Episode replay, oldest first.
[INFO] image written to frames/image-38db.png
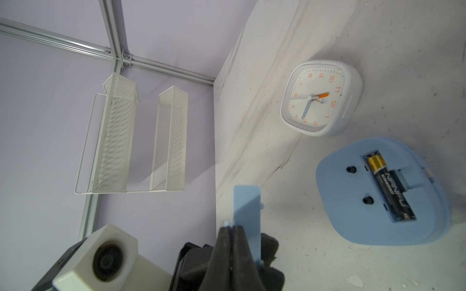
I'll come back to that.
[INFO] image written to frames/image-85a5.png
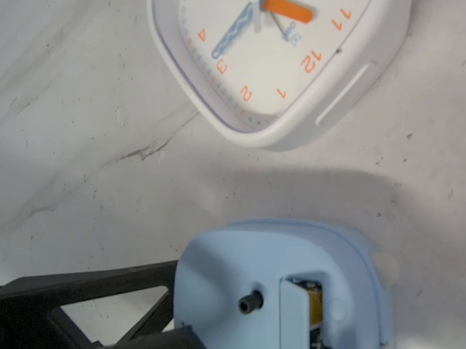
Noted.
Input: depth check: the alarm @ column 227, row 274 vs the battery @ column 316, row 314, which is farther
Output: the alarm
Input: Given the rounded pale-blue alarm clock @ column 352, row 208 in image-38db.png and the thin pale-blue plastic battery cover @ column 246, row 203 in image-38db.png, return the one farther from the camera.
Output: the rounded pale-blue alarm clock
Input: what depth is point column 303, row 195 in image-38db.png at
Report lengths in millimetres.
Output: around 267 millimeters
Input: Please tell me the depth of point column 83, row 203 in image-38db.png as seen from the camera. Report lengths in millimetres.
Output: around 501 millimeters
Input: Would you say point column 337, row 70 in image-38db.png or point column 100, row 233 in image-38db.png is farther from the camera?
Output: point column 337, row 70 in image-38db.png
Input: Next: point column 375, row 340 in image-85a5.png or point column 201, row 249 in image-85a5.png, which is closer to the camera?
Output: point column 375, row 340 in image-85a5.png
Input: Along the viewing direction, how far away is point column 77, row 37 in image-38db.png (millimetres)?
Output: around 581 millimeters
